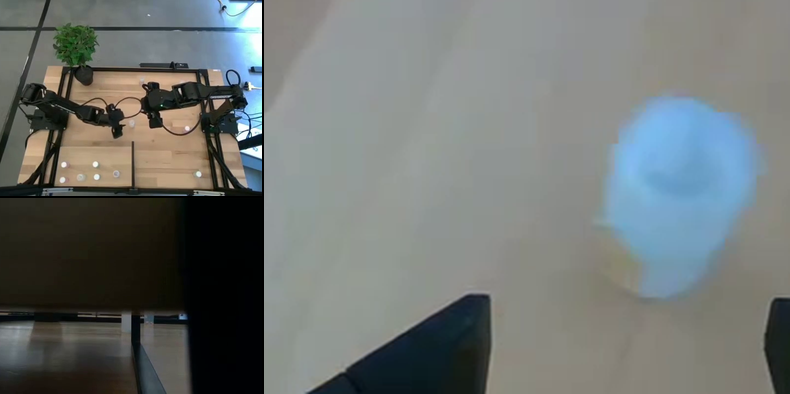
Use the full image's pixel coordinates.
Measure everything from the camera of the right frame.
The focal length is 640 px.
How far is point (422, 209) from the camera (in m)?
0.200
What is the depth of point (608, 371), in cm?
18.2
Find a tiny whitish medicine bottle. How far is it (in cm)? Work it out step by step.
Location: (676, 197)
Endpoints: (612, 159), (731, 232)
Size in the image = √((731 − 612)² + (232 − 159)²) = 140 px
Physical size ≈ 3.3 cm
Depth = focal length × physical size / size in the image = 640 × 3.3 / 140 = 15.1 cm
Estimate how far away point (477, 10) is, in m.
0.228
